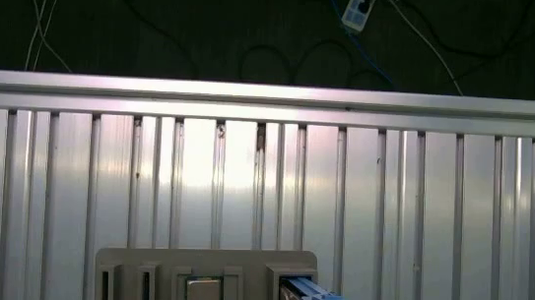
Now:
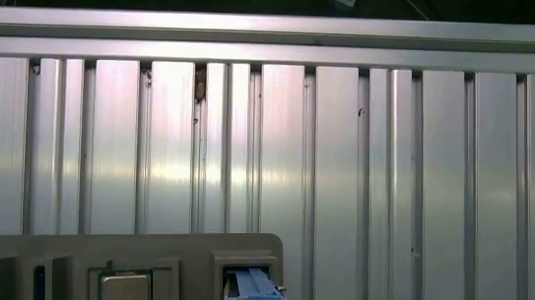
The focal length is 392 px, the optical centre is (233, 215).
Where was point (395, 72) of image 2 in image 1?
[405, 132]
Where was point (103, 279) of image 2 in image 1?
[189, 282]
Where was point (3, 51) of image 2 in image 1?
[115, 110]
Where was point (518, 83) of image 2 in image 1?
[496, 141]
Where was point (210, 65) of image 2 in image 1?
[268, 124]
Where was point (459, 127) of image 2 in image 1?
[452, 175]
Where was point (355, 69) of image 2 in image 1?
[375, 129]
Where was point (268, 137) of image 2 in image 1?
[310, 178]
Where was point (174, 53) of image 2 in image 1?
[242, 115]
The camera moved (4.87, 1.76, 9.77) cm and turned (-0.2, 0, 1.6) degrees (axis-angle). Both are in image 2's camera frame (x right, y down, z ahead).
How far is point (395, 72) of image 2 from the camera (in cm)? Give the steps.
Match in image 1: (405, 132)
Lens distortion: small
Corrected for the turn = (405, 132) rotated by (0.2, 0, -1.6) degrees = (403, 126)
Parallax in y = 126 − 72 = 54 px
Pixels from centre = 126 − 215 = -89 px
Depth = (focal length × move down − pixels from centre × move ahead) / parallax = (392 × 1.76 − (-89) × 9.77) / 54 = (689.92 − (-869.53)) / 54 = 1559.45 / 54 = 28.9 cm
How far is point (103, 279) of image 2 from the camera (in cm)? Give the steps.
Match in image 1: (189, 282)
Lens distortion: small
Corrected for the turn = (189, 282) rotated by (0.2, 0, -1.6) degrees = (191, 282)
Parallax in x = 191 − 103 = 88 px
Pixels from centre = 191 − 233 = -42 px
Depth = (focal length × move right − pixels from centre × move ahead) / parallax = (392 × 4.87 − (-42) × 9.77) / 88 = (1909.04 − (-410.34)) / 88 = 2319.38 / 88 = 26.4 cm
